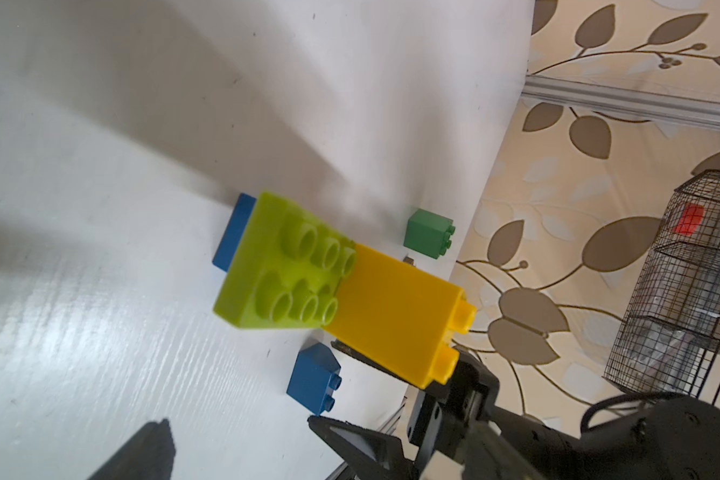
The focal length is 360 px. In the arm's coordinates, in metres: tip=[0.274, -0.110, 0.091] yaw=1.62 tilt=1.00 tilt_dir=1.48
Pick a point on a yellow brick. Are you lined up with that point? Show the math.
Yellow brick: pixel (396, 318)
Where the gripper would land if it went straight down: (136, 317)
Gap right in the picture ≈ 0.049 m
Gap up in the picture ≈ 0.001 m
Picture right, in the arm's axes = (cos(yaw), sin(yaw)) = (cos(1.62), sin(1.62)) = (-0.049, 0.999)
Picture up, in the arm's axes = (-sin(yaw), cos(yaw)) = (-0.999, -0.049)
Move = gap right * picture right + gap up * picture up = 0.049 * (-0.049, 0.999) + 0.001 * (-0.999, -0.049) = (-0.003, 0.049) m
Target = tip + move = (0.274, -0.110) + (-0.003, 0.049) = (0.271, -0.061) m
Distance to move = sqrt((-0.003)^2 + 0.049^2) = 0.049 m
Lined up (within 0.02 m)? 0.049 >= 0.02, so no
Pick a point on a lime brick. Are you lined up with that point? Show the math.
Lime brick: pixel (282, 269)
Where the gripper would land if it went straight down: (136, 317)
Gap right in the picture ≈ 0.018 m
Gap up in the picture ≈ 0.032 m
Picture right, in the arm's axes = (cos(yaw), sin(yaw)) = (cos(1.62), sin(1.62)) = (-0.049, 0.999)
Picture up, in the arm's axes = (-sin(yaw), cos(yaw)) = (-0.999, -0.049)
Move = gap right * picture right + gap up * picture up = 0.018 * (-0.049, 0.999) + 0.032 * (-0.999, -0.049) = (-0.033, 0.016) m
Target = tip + move = (0.274, -0.110) + (-0.033, 0.016) = (0.241, -0.094) m
Distance to move = sqrt((-0.033)^2 + 0.016^2) = 0.037 m
Lined up (within 0.02 m)? 0.037 >= 0.02, so no
